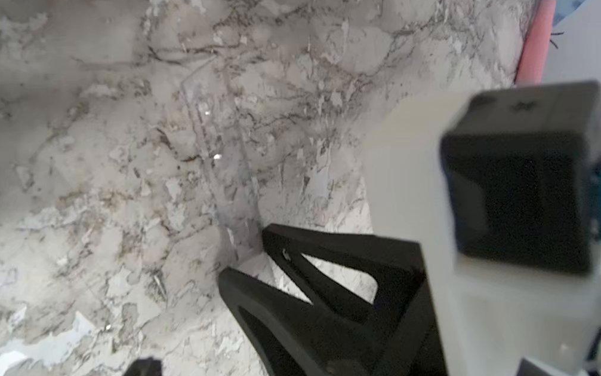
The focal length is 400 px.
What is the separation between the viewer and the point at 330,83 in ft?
0.75

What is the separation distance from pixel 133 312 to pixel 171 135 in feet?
0.23

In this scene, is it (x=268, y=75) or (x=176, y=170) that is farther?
(x=268, y=75)

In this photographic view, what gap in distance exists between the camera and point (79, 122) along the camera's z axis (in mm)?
122

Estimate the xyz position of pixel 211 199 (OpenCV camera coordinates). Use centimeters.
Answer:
(-4.1, 0.5, 17.8)

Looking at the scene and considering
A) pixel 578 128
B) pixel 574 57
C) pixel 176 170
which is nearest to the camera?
pixel 578 128

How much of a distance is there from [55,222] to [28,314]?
30mm

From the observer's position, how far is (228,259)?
0.645 feet

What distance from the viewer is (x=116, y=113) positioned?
0.13 metres

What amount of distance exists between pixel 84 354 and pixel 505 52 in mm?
489

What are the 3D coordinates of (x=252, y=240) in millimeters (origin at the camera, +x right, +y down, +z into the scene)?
(-26, 25, 206)

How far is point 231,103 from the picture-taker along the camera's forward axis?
0.559 feet

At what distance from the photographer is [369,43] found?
0.820ft

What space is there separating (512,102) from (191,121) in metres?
0.11

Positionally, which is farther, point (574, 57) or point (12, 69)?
point (574, 57)

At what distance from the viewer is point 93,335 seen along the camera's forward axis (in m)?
0.15

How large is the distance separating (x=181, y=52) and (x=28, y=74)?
0.06 metres

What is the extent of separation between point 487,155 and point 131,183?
115 millimetres

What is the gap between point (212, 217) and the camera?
182mm

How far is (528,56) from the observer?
0.51 m

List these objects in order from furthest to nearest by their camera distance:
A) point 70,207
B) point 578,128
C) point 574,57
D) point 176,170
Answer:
1. point 574,57
2. point 176,170
3. point 70,207
4. point 578,128

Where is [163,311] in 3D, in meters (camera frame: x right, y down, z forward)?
(-0.060, 0.049, 0.171)

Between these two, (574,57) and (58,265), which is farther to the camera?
(574,57)
